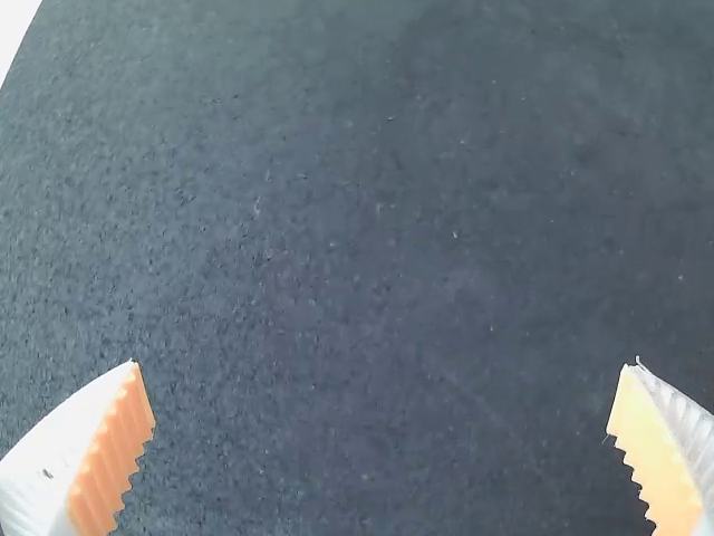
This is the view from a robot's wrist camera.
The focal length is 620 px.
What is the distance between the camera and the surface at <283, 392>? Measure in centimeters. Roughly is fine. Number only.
27

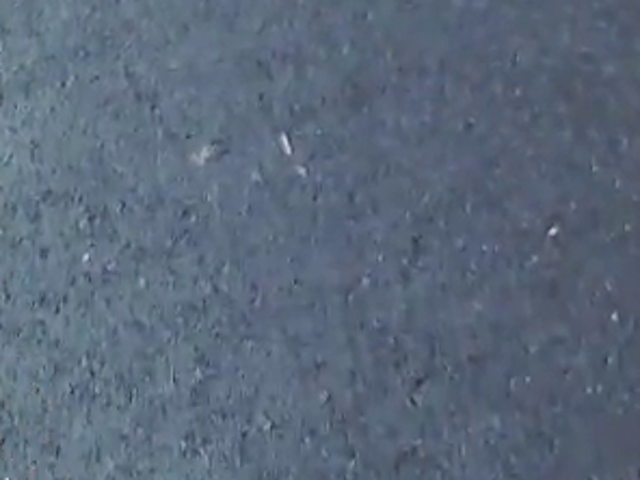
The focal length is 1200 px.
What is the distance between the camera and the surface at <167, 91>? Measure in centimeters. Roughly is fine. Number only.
27

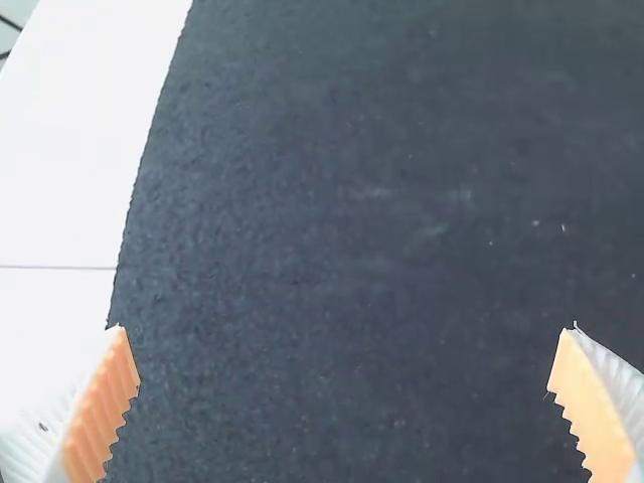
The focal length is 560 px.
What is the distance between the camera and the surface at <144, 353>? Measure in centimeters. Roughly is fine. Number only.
34

